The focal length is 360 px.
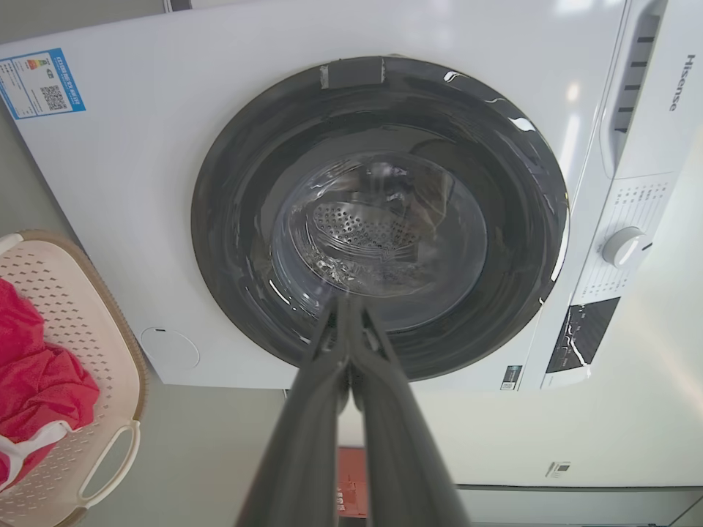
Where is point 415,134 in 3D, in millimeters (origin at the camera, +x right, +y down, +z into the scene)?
(70, -142, 387)

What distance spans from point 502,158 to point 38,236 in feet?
1.63

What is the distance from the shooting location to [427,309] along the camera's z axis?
0.56 m

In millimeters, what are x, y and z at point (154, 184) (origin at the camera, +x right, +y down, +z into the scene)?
(-257, -104, 460)

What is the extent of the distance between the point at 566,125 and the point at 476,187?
0.364 ft

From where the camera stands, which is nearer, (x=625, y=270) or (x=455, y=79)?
(x=455, y=79)

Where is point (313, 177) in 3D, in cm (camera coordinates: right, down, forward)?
(-4.8, -10.8, 44.6)

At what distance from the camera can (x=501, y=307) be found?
0.50 m

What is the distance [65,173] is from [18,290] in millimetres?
162

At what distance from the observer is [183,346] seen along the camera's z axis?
0.64 m

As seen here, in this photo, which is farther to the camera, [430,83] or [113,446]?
[113,446]

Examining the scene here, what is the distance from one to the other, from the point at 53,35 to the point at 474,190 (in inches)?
19.93

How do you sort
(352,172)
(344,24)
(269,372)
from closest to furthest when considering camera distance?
(344,24) → (352,172) → (269,372)

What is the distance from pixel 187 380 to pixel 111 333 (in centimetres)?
26.3

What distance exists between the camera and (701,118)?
35.2 centimetres

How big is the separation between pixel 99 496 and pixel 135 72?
489 millimetres

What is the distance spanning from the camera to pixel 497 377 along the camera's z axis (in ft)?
1.98

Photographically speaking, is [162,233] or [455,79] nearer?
[455,79]

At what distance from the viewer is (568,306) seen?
0.51m

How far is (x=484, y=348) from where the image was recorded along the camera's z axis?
0.54 m

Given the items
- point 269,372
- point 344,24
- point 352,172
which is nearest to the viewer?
point 344,24

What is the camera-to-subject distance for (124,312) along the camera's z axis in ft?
1.99

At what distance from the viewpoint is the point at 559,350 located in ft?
1.84
